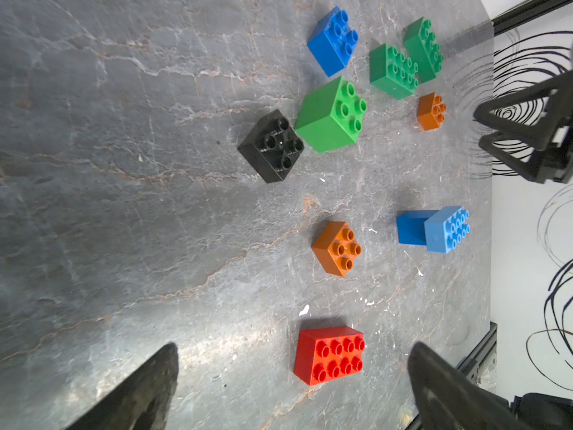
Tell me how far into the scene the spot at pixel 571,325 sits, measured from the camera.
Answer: approx. 51.9 cm
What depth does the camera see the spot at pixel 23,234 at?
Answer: approx. 10.1 cm
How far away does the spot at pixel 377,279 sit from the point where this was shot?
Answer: approx. 26.7 cm
